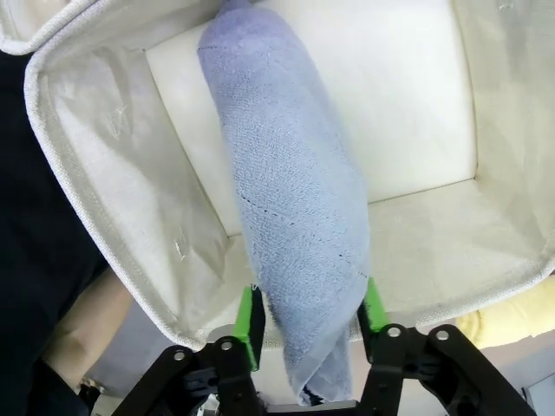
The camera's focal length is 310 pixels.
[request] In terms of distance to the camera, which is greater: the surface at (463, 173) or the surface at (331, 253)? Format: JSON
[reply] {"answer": "surface at (463, 173)"}
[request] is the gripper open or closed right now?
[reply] It's partly open, with the fingers on either side of the rolled towel.
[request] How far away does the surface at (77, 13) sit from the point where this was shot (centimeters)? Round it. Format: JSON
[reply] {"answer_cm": 9}
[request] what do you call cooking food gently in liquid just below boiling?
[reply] Simmering
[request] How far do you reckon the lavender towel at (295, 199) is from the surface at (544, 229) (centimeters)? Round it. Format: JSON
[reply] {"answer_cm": 17}
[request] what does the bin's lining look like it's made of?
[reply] It looks like fabric.
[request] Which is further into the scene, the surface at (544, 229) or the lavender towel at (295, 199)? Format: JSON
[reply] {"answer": "surface at (544, 229)"}
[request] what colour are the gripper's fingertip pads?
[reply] They're bright green.
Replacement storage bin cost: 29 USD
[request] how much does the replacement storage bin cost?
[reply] The replacement storage bin costs 29 USD.
